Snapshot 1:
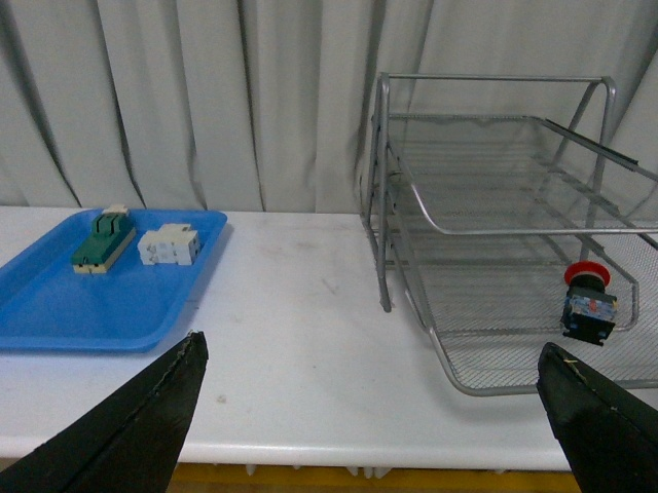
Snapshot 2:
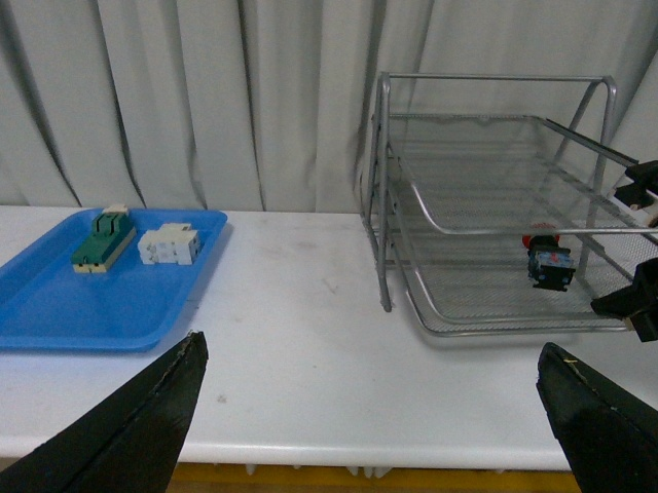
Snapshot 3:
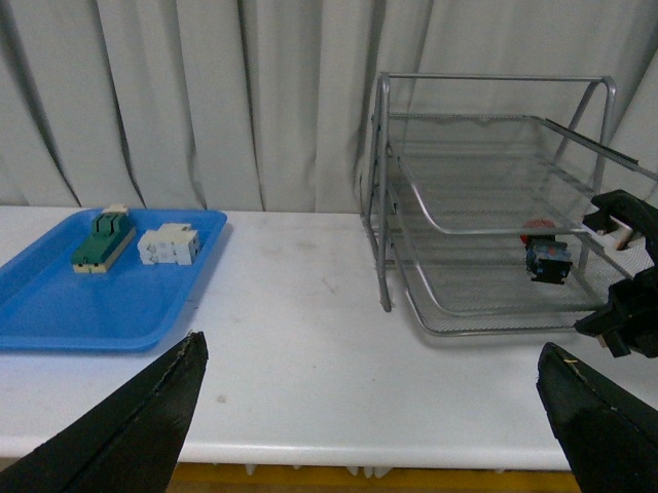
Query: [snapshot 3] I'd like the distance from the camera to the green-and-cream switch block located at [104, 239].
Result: 22.9 inches from the camera.
